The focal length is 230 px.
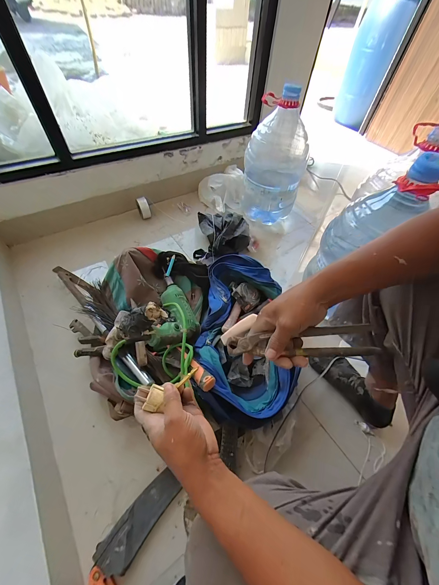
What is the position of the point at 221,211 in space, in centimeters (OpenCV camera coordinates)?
(1.1, -37.8, 109.4)

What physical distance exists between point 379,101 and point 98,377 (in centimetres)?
220.9

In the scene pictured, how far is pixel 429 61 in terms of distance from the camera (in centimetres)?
128.2

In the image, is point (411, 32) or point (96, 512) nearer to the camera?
point (96, 512)

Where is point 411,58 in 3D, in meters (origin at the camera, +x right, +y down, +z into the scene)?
(1.115, -1.357, 1.360)

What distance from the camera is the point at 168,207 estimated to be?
3.567ft

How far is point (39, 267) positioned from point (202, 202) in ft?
2.347

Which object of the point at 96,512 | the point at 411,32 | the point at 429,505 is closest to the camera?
the point at 429,505

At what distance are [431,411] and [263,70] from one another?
4.270 feet

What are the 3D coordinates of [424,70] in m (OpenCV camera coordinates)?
(1.151, -1.246, 1.317)

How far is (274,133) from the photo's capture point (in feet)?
2.551

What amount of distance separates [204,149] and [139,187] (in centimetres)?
34.9

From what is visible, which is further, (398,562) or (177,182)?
(177,182)

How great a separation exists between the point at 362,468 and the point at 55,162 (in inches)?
50.45

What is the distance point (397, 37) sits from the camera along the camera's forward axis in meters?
1.457

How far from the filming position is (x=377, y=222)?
57.9cm

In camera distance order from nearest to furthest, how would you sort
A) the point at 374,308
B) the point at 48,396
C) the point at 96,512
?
the point at 374,308
the point at 96,512
the point at 48,396

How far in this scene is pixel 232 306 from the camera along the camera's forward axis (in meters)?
0.704

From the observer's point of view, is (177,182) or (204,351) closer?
(204,351)

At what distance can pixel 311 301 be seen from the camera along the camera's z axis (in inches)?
12.65

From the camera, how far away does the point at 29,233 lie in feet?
3.045

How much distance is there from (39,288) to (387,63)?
2.594 m

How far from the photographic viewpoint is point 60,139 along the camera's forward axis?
783 millimetres
